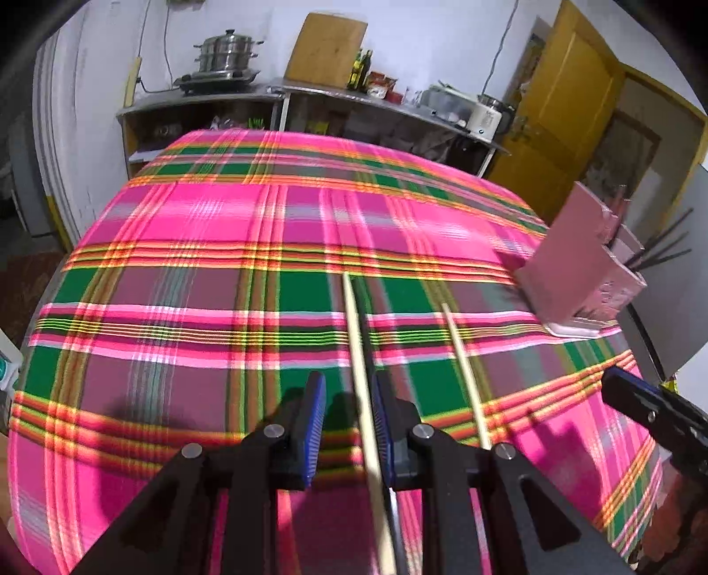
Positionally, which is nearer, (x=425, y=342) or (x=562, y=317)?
(x=425, y=342)

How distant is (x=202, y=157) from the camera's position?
0.288 metres

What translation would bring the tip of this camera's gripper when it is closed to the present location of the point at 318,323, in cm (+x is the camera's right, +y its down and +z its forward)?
(-2.0, -2.5, 4.2)

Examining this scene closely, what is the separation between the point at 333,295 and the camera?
0.190m

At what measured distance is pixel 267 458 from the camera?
6.6 cm

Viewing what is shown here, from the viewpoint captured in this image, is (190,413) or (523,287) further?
(523,287)

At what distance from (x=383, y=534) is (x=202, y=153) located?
0.453m

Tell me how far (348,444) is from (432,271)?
0.168 metres

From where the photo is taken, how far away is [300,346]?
0.523ft

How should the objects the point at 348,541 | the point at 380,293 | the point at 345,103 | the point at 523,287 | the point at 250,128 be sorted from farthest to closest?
1. the point at 345,103
2. the point at 250,128
3. the point at 523,287
4. the point at 380,293
5. the point at 348,541

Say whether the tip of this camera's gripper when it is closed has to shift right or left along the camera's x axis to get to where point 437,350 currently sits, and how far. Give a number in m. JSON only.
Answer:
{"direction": "right", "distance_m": 0.061}

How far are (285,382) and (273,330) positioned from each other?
1.38 inches

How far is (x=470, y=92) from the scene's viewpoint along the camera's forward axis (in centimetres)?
114.8

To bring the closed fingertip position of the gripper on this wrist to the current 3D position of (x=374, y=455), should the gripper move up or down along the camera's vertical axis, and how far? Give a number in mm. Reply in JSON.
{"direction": "down", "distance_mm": 43}

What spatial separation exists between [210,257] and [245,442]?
0.510 feet

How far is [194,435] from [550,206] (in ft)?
7.399

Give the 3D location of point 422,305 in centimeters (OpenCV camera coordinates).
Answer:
(5.6, -0.3, 20.6)

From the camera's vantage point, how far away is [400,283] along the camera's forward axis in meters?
0.216

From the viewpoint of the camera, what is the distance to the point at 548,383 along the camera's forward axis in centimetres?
18.6

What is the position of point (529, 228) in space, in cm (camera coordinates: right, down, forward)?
(33.3, -15.0, 41.1)

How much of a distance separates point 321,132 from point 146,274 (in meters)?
1.390

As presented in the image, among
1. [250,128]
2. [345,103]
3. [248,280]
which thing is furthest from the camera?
[345,103]

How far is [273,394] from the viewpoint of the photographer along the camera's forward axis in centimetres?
13.7

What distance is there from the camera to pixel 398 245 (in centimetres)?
24.6

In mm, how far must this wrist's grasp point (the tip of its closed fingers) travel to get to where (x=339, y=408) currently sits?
23

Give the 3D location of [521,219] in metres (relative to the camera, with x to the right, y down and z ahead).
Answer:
(0.329, -0.173, 0.429)

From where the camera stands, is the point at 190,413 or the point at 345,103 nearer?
the point at 190,413
